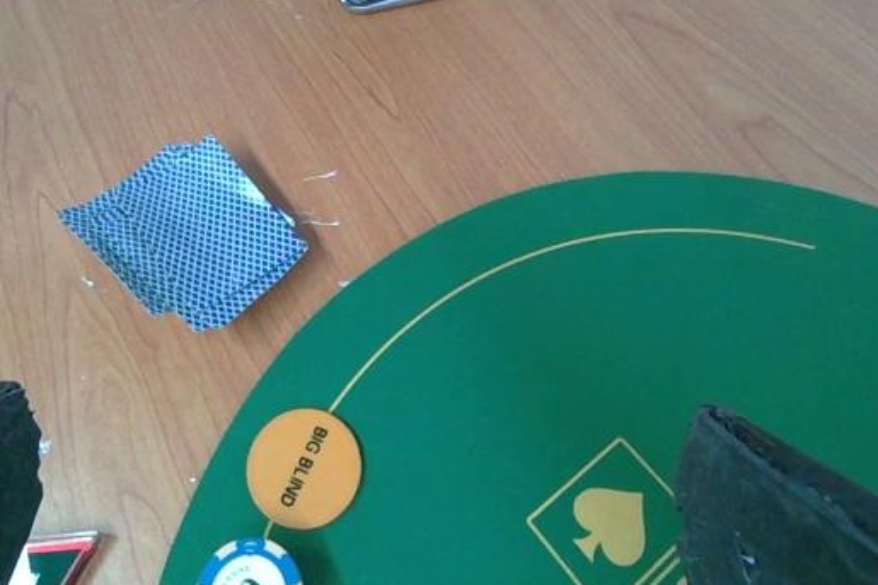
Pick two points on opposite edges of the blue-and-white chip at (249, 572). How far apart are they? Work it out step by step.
Actual span ≈ 3.6 cm
Opposite edges: (202, 572), (299, 572)
Apparent span = 299 - 202 = 97 px
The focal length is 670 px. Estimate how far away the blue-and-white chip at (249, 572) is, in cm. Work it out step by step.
Distance = focal length × actual span / apparent span = 670 × 3.6 / 97 = 24.9 cm
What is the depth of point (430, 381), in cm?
30.3
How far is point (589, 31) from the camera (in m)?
0.420
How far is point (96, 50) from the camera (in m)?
0.437
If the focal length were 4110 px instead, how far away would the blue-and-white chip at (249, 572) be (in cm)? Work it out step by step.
Distance = focal length × actual span / apparent span = 4110 × 3.6 / 97 = 152.5 cm
